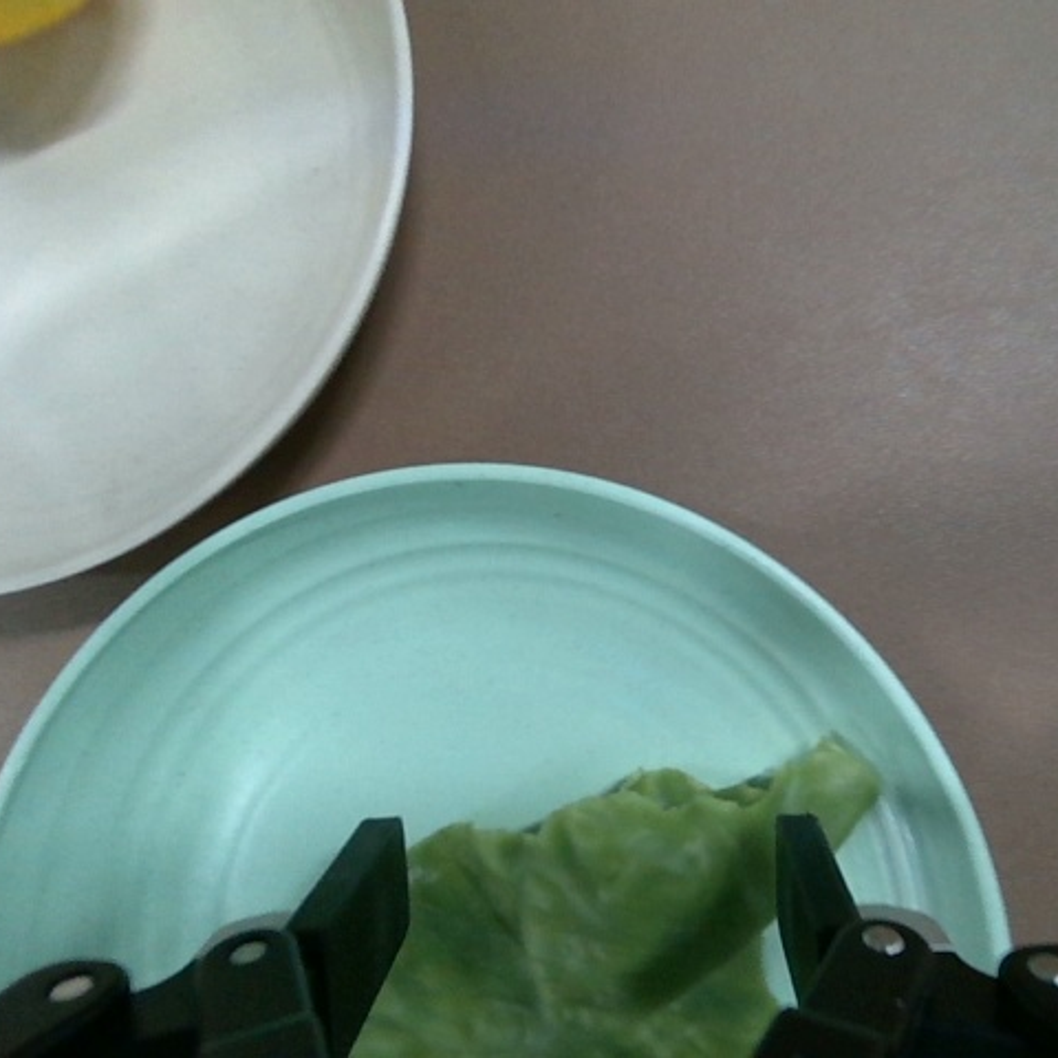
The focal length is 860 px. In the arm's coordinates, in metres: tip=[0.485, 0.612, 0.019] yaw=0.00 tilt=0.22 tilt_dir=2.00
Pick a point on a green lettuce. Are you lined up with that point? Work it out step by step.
Green lettuce: at (594, 931)
Where the gripper would land: (590, 842)
Offset right in the image ≈ 0.002 m
Offset up in the image ≈ -0.012 m
Image right, in the arm's axes = (cos(yaw), sin(yaw)) = (cos(0.00), sin(0.00)) = (1.000, 0.000)
Image up, in the arm's axes = (-sin(yaw), cos(yaw)) = (0.000, 1.000)
Move = offset right × image right + offset up × image up = 0.002 × (1.000, 0.000) + (-0.012) × (0.000, 1.000) = (0.002, -0.012) m
Target = tip + move = (0.485, 0.612) + (0.002, -0.012) = (0.487, 0.600) m
Length of the move = √(0.002² + (-0.012)²) = 0.012 m
Lined up (within 0.02 m)? 0.012 < 0.02, so yes
